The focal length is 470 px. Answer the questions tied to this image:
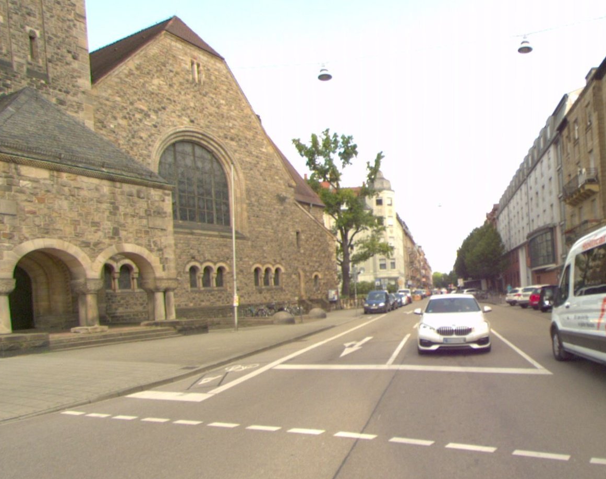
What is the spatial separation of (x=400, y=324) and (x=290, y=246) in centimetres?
1866

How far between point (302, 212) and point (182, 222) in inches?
472

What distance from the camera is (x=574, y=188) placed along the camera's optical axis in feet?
111

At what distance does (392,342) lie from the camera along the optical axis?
15.1 metres

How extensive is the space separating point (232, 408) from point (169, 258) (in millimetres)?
16304

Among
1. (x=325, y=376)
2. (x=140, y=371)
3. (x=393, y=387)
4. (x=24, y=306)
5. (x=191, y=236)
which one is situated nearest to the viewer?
(x=393, y=387)

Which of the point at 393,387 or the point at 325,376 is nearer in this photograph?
the point at 393,387

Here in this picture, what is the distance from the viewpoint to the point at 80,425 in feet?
27.9

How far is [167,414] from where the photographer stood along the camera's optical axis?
27.9ft

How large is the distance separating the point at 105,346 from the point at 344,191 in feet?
160

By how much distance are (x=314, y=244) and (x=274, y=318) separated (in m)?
12.8

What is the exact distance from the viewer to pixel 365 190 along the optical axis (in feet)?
217

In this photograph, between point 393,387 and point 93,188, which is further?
point 93,188

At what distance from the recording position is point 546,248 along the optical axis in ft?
149

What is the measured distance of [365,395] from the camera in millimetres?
7743

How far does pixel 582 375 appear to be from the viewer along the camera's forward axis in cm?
737

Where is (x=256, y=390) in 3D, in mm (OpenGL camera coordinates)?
(-812, -2945, -9663)

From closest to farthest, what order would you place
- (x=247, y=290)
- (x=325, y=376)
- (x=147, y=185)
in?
(x=325, y=376) → (x=147, y=185) → (x=247, y=290)

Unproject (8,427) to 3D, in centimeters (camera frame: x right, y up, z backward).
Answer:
(-446, -307, -901)

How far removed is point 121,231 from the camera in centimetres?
2253

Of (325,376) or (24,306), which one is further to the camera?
(24,306)

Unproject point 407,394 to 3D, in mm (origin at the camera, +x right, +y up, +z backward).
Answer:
(1709, -2536, -7490)

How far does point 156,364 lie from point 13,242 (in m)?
8.27
